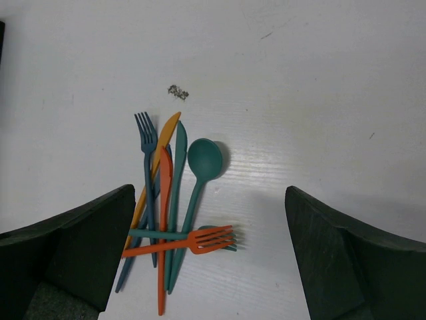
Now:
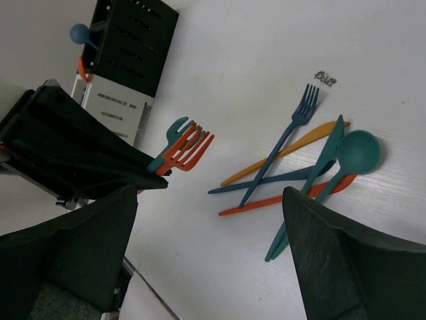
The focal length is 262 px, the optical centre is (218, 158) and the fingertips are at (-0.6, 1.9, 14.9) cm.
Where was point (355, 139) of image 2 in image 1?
[198, 148]
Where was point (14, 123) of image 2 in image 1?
out of view
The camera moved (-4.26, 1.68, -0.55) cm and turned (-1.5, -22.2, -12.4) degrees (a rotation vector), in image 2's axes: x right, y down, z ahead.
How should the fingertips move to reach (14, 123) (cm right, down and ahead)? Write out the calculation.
Match in image 1: out of view, so can't triangulate
Depth by eye ≈ 18.7 cm
Right of the camera ≈ -14.8 cm
Down from the camera ≈ -2.5 cm
Offset = (right, down, depth) - fingertips = (-14.8, -2.5, 18.7) - (-0.6, 1.9, 14.9) = (-14.2, -4.4, 3.8) cm
Would the fingertips close on that exact spot? no
